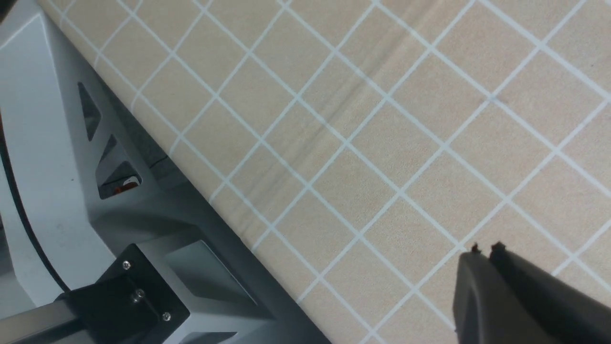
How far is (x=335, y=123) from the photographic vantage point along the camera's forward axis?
0.972 ft

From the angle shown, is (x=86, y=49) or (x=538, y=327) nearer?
(x=538, y=327)

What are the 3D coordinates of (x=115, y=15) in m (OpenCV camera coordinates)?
(-0.161, -0.133, 0.350)

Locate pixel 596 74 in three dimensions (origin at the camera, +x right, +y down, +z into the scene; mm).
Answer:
(161, -60, 249)

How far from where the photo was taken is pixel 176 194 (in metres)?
0.615

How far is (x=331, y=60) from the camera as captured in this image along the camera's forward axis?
11.70 inches

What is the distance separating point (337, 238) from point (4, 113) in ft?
1.240

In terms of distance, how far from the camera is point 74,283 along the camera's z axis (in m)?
0.499

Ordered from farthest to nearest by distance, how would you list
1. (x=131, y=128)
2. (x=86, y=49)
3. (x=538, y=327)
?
(x=131, y=128) → (x=86, y=49) → (x=538, y=327)

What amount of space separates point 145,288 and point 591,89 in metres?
0.335

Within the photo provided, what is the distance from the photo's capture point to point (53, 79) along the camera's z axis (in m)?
0.416

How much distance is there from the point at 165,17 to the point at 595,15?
292 mm

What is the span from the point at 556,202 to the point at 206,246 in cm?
41.9

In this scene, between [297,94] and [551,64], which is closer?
[551,64]

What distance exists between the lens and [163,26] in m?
0.337

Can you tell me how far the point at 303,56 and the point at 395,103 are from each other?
7.3cm

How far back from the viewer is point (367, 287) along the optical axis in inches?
11.41

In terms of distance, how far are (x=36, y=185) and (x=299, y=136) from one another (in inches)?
13.45

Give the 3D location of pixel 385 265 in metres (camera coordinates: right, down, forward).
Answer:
(0.047, 0.056, 0.286)

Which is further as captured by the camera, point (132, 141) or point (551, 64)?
point (132, 141)

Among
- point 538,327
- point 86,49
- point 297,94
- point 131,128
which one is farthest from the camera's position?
point 131,128

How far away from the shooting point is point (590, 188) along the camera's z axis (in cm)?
25.0

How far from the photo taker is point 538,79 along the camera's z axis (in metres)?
0.258
